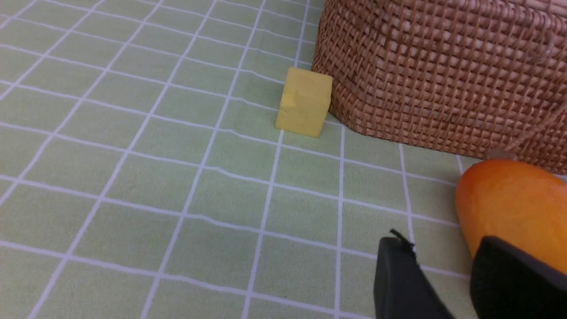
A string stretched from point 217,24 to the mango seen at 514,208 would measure 31.3 centimetres.
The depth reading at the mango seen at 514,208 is 22.0 centimetres.
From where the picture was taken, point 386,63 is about 28.0 centimetres away.
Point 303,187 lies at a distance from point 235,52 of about 16.8 centimetres.
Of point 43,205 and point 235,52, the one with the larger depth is point 235,52.
